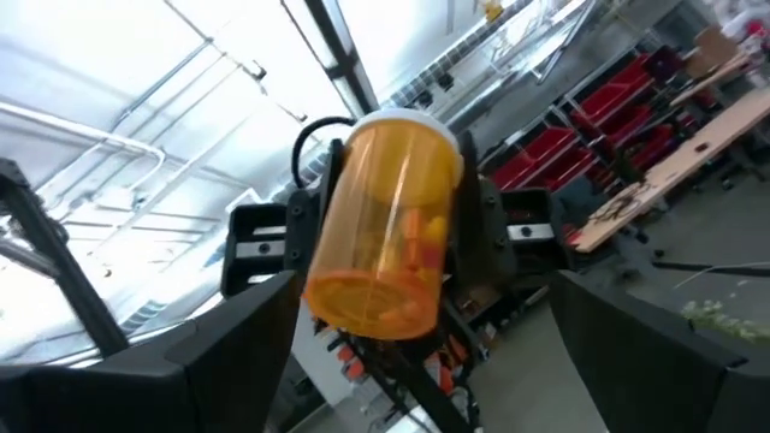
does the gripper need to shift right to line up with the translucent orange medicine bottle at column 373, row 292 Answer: no
